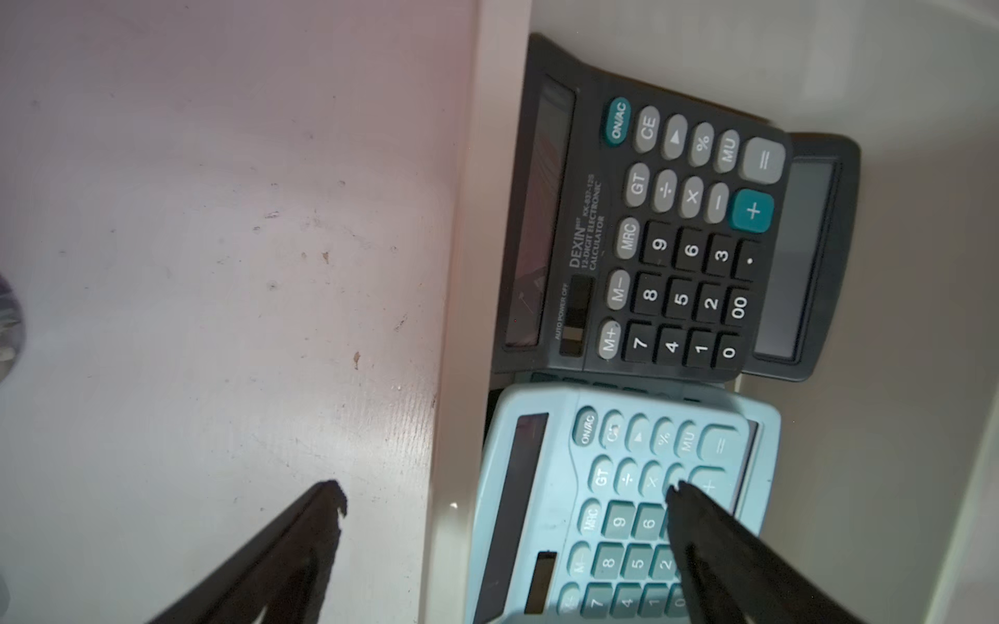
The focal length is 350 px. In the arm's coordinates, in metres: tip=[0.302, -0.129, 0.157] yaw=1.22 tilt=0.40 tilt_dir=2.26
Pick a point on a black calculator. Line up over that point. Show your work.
Black calculator: pixel (650, 176)
Going straight down, the gripper lands at: (457, 357)
Gap right in the image ≈ 0.080 m
Gap up in the image ≈ 0.095 m
Image right, in the arm's axes = (cos(yaw), sin(yaw)) = (cos(1.22), sin(1.22)) = (0.344, 0.939)
Image up, in the arm's axes = (-sin(yaw), cos(yaw)) = (-0.939, 0.344)
Move = gap right × image right + gap up × image up = 0.080 × (0.344, 0.939) + 0.095 × (-0.939, 0.344) = (-0.062, 0.108) m
Goal = tip + move = (0.302, -0.129) + (-0.062, 0.108) = (0.240, -0.021) m
Distance to move = √((-0.062)² + 0.108²) = 0.125 m
Lined up before the move (within 0.02 m)? 0.125 ≥ 0.02, so no
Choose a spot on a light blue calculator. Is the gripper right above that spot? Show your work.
Light blue calculator: pixel (588, 449)
Going straight down, the gripper lands at: (457, 357)
Gap right in the image ≈ 0.052 m
Gap up in the image ≈ -0.019 m
Image right, in the arm's axes = (cos(yaw), sin(yaw)) = (cos(1.22), sin(1.22)) = (0.344, 0.939)
Image up, in the arm's axes = (-sin(yaw), cos(yaw)) = (-0.939, 0.344)
Move = gap right × image right + gap up × image up = 0.052 × (0.344, 0.939) + (-0.019) × (-0.939, 0.344) = (0.036, 0.042) m
Goal = tip + move = (0.302, -0.129) + (0.036, 0.042) = (0.338, -0.087) m
Distance to move = √(0.036² + 0.042²) = 0.055 m
Lined up (within 0.02 m)? 0.055 ≥ 0.02, so no
